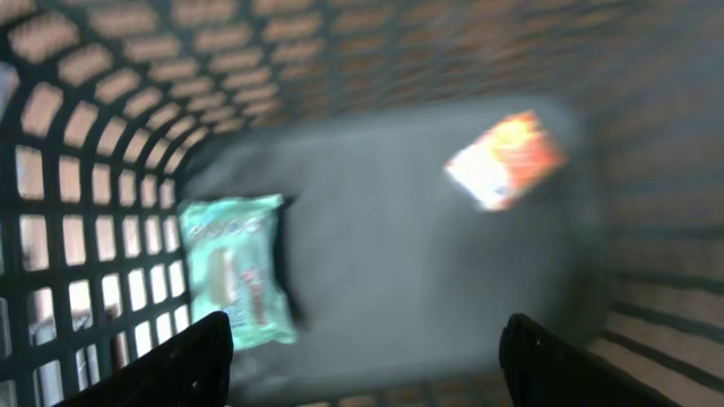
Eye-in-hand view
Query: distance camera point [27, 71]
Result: approximately 16.6 centimeters
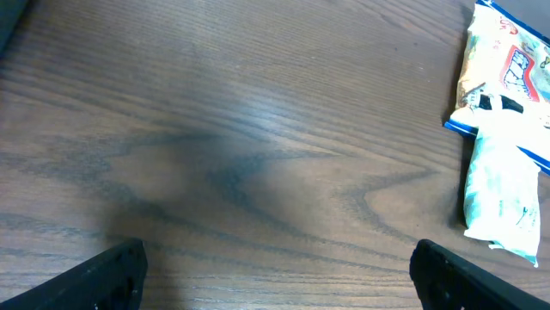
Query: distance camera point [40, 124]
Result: approximately 17.5 centimeters
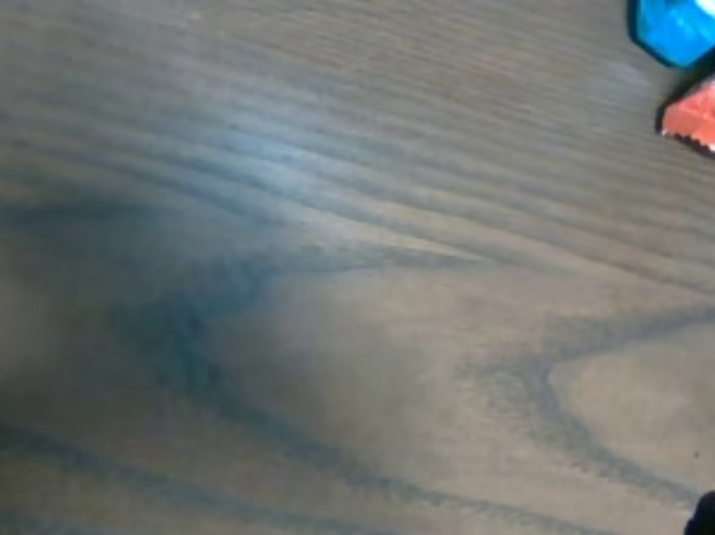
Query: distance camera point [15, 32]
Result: approximately 21.1 centimeters
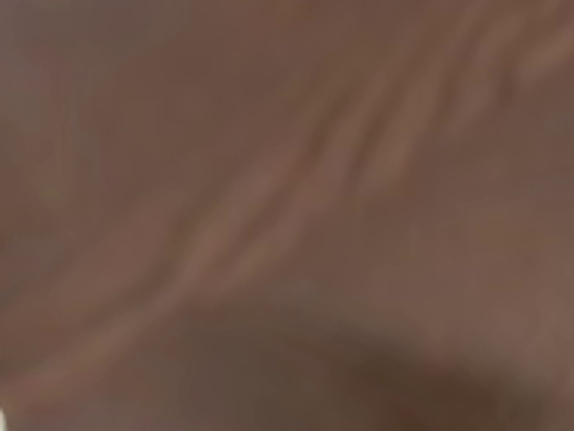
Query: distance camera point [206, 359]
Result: approximately 38.7 centimeters
